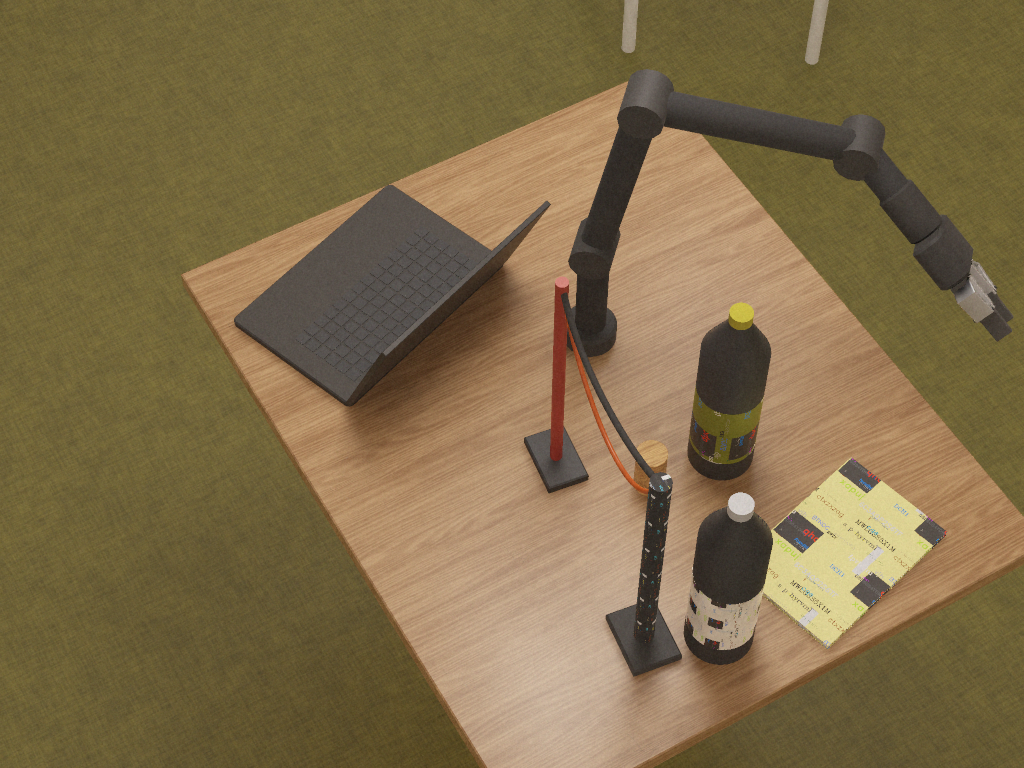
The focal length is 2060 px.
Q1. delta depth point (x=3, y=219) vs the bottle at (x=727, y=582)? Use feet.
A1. around 5.3 feet

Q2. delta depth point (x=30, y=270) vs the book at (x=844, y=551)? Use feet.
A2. around 4.2 feet

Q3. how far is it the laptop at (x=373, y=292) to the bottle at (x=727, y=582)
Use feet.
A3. around 2.5 feet

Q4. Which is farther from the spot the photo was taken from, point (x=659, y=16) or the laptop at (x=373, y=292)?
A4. point (x=659, y=16)

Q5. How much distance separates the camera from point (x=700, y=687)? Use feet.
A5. around 8.4 feet

